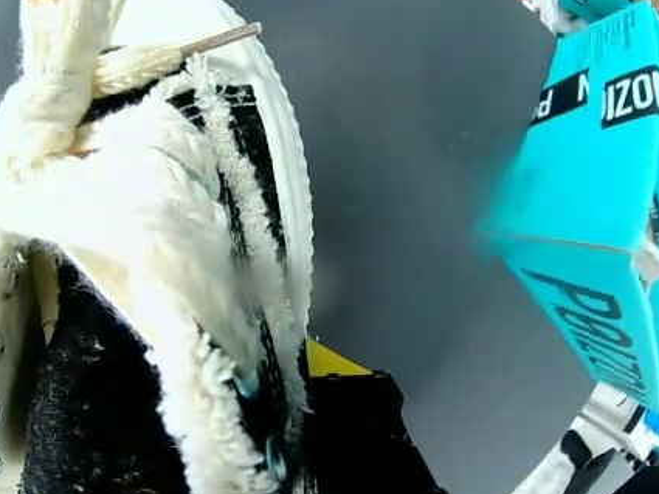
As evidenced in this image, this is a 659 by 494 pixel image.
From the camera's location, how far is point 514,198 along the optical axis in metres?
0.248

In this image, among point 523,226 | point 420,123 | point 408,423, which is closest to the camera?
point 523,226

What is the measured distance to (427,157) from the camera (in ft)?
0.823

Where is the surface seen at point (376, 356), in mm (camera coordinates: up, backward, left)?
(-92, -264, -40)

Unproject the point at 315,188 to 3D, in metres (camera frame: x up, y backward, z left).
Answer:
(0.043, -0.236, 0.010)

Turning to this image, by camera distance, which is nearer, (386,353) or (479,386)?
(386,353)

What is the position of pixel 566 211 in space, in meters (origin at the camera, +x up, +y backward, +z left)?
(0.021, -0.184, -0.167)

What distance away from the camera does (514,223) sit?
23.4 centimetres

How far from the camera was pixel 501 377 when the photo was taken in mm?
300

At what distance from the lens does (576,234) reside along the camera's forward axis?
0.167 metres

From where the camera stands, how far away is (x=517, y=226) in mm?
229

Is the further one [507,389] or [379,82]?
[507,389]

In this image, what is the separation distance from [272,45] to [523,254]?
0.261 meters

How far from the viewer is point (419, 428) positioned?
287 mm

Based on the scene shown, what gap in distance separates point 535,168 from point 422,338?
0.582 feet

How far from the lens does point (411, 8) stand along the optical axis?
0.233m

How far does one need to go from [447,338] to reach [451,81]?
0.746ft

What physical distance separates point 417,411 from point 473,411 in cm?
7.5

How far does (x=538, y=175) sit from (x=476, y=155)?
0.059m

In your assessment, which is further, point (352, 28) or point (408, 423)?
point (408, 423)

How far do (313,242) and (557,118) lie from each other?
0.250 metres

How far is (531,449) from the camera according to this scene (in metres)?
0.345

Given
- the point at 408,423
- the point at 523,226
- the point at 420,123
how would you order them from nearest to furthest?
the point at 523,226 < the point at 420,123 < the point at 408,423
